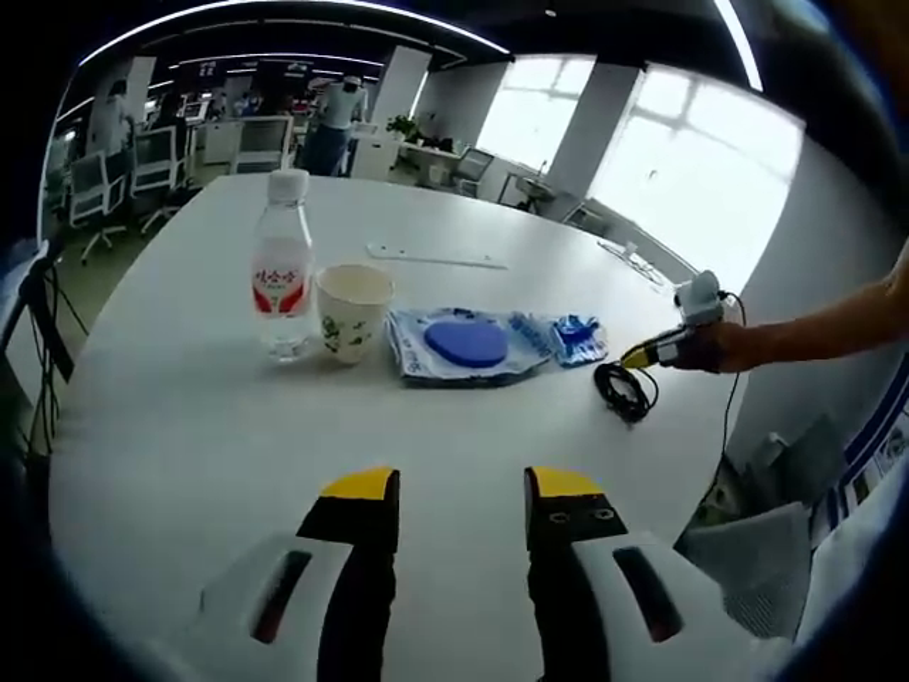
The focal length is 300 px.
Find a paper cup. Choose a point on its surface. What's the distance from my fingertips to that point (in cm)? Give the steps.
Where the fingertips would meet: pixel (456, 455), depth: about 12.4 cm
Paper cup: pixel (358, 304), depth: about 23.5 cm
Forward = object depth - fingertip depth = 23.5 - 12.4 = 11.1 cm
Right of the fingertips: about -8.3 cm
Down from the fingertips: about -7.9 cm
Distance = sqrt(forward^2 + right^2 + down^2) = sqrt(11.1^2 + (-8.3)^2 + (-7.9)^2) = 16.0 cm
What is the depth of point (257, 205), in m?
0.507
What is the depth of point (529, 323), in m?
0.417
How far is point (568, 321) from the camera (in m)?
0.446
